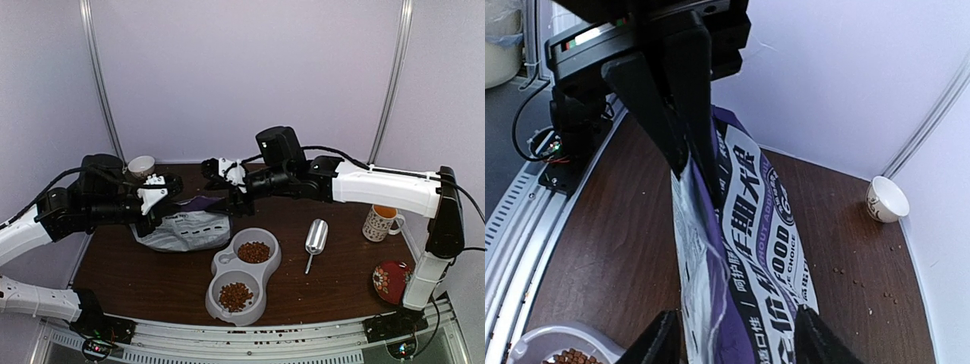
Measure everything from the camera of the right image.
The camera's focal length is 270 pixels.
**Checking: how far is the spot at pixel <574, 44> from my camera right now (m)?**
Somewhere near 0.096 m.

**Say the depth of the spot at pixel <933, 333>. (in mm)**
It's roughly 392 mm from the lens.

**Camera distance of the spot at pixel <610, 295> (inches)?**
The depth is 12.3 in.

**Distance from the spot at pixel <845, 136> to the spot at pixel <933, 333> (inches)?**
approx 20.6 in

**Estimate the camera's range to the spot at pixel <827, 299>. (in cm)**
It's 39.8 cm away.

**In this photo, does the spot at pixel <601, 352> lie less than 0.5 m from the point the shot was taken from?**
Yes.

